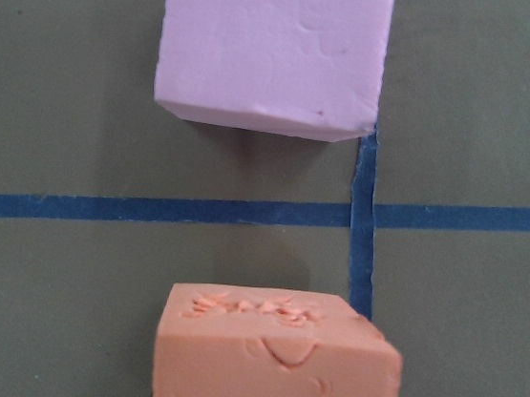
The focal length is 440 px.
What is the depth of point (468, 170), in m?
0.179
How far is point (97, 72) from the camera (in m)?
0.183
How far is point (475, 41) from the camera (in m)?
0.179
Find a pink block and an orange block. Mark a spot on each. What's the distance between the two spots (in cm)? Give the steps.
Pink block: at (277, 31), depth ≈ 12.4 cm
Orange block: at (271, 345), depth ≈ 11.4 cm
Difference across the image ≈ 8.4 cm
Depth difference = 12.4 − 11.4 = 1.0 cm
Straight-line distance = √(difference across the image² + depth difference²) = √(8.4² + 1.0²) = 8.5 cm
